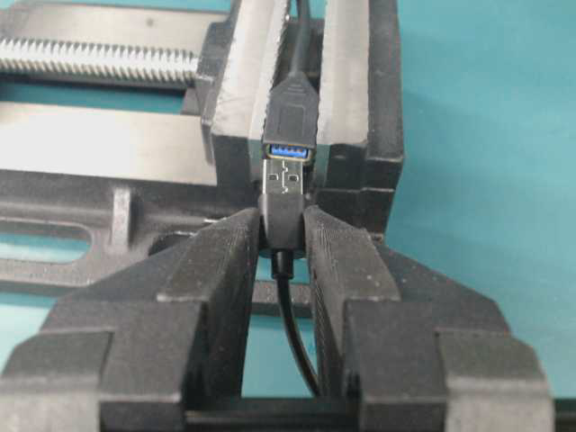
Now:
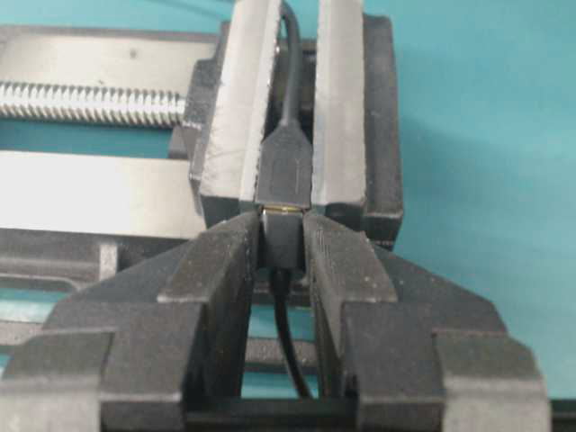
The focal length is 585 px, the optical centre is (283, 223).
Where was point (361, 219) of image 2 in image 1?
[363, 161]
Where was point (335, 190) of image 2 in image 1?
[339, 133]
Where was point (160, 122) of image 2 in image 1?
[174, 79]
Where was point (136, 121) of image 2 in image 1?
[152, 78]
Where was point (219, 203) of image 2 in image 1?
[228, 143]
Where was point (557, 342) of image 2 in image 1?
[550, 294]
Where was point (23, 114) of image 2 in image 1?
[45, 69]
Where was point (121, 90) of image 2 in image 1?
[138, 48]
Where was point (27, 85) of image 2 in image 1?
[49, 41]
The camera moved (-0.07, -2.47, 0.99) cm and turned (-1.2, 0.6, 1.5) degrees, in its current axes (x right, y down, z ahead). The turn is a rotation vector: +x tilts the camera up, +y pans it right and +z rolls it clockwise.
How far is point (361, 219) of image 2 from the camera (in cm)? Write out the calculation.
In image 1: (363, 161)
Lens distortion: small
With the camera's turn undone = (363, 161) rotated by (1.2, -0.6, -1.5) degrees = (355, 147)
Shift in y = 147 - 219 = -72 px
Pixels from centre = 147 - 223 = -76 px
Depth = (focal length * move down - pixels from centre * move ahead) / shift = (585 * (-2.47) - (-76) * 0.99) / (-72) = (-1444.95 - (-75.24)) / (-72) = -1369.71 / (-72) = 19.0 cm
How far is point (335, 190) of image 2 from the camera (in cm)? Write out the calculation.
In image 1: (339, 133)
Lens distortion: small
With the camera's turn undone = (339, 133) rotated by (1.2, -0.6, -1.5) degrees = (330, 119)
Shift in y = 119 - 190 = -71 px
Pixels from centre = 119 - 223 = -104 px
Depth = (focal length * move down - pixels from centre * move ahead) / shift = (585 * (-2.47) - (-104) * 0.99) / (-71) = (-1444.95 - (-102.96)) / (-71) = -1341.99 / (-71) = 18.9 cm
